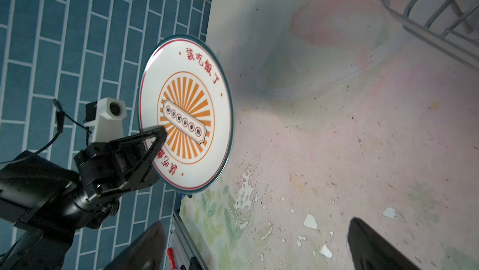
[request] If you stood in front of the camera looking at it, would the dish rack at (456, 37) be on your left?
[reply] yes
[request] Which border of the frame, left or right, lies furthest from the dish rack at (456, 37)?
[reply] left
